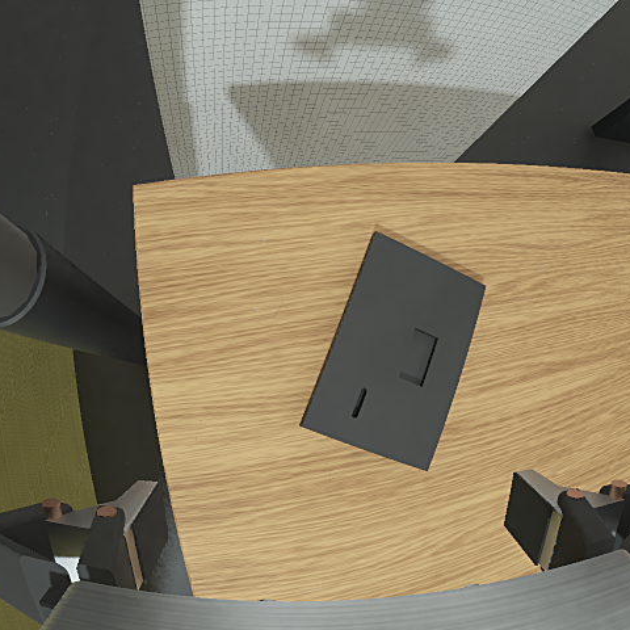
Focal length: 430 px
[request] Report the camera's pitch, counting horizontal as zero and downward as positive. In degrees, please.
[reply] 76
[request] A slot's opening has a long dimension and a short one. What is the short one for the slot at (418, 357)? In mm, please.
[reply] 23
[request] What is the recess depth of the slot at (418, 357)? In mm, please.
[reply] 5
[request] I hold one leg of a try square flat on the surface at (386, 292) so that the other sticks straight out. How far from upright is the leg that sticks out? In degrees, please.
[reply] 0
